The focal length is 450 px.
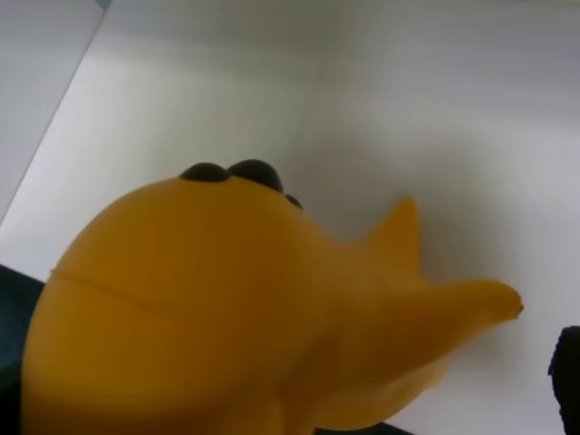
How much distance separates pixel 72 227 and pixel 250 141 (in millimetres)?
109

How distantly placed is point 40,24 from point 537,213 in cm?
27.5

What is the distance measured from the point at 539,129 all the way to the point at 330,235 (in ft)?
0.32

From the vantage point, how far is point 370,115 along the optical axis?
209mm

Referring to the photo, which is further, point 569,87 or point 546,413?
point 569,87

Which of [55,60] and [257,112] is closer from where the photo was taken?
[257,112]

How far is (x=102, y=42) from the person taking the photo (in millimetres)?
285

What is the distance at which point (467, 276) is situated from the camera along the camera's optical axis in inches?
6.79

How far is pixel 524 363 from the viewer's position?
0.16 m

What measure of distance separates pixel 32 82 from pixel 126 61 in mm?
53

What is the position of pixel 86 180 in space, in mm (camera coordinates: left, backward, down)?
(113, -254, -21)

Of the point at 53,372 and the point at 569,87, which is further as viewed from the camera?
the point at 569,87

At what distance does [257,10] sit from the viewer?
0.827 feet

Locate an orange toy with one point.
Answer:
[225,340]

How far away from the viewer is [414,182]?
0.628 feet

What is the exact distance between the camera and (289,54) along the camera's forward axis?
0.23m

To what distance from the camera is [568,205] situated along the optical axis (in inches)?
6.64

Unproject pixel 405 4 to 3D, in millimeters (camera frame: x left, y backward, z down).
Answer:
(-58, -223, -108)
